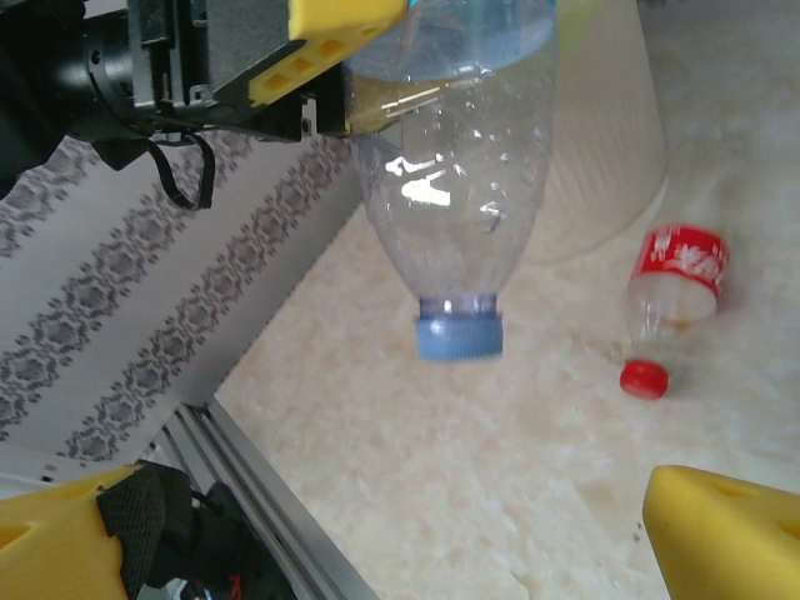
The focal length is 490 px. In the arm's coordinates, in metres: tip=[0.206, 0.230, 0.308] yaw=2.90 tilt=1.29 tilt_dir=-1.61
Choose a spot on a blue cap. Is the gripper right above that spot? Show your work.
Blue cap: pixel (460, 336)
Where the gripper would land: below the picture
Gap right in the picture ≈ -0.002 m
Gap up in the picture ≈ 0.067 m
Picture right, in the arm's axes = (cos(yaw), sin(yaw)) = (cos(2.90), sin(2.90)) = (-0.971, 0.239)
Picture up, in the arm's axes = (-sin(yaw), cos(yaw)) = (-0.239, -0.971)
Move = gap right × picture right + gap up × picture up = -0.002 × (-0.971, 0.239) + 0.067 × (-0.239, -0.971) = (-0.014, -0.066) m
Target = tip + move = (0.206, 0.230) + (-0.014, -0.066) = (0.192, 0.164) m
Length of the move = √((-0.014)² + (-0.066)²) = 0.067 m
Lined up (within 0.02 m)? 0.067 ≥ 0.02, so no
